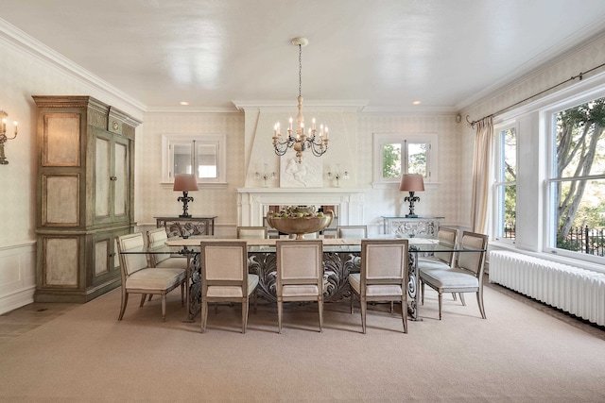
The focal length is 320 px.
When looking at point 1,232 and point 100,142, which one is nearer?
point 1,232

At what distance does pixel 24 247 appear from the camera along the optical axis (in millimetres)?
3682

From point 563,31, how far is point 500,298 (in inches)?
120

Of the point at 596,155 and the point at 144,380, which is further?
the point at 596,155

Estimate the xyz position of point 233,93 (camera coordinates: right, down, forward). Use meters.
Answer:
(-1.15, -1.81, 5.31)

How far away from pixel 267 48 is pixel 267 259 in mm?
2416

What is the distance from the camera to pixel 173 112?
6133mm

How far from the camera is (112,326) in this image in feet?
10.2

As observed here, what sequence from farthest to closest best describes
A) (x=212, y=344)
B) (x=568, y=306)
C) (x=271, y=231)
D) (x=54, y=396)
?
(x=271, y=231), (x=568, y=306), (x=212, y=344), (x=54, y=396)

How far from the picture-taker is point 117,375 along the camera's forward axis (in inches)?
87.7

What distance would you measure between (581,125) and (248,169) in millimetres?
4771

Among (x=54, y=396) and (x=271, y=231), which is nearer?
(x=54, y=396)

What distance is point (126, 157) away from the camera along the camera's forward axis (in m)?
4.79

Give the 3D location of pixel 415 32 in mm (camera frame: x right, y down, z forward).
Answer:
(1180, -1767, 3295)

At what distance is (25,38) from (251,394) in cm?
430

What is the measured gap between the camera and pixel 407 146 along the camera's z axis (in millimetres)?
6172

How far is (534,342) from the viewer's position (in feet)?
8.96

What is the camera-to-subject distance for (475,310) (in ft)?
11.6

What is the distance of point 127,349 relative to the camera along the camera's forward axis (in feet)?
8.56

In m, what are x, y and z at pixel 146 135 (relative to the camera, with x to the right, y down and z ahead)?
(-3.04, -1.29, 6.16)

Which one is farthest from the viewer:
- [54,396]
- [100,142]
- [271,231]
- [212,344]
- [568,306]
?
[271,231]

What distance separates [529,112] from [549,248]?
6.00ft

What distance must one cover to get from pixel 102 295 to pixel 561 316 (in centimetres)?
541
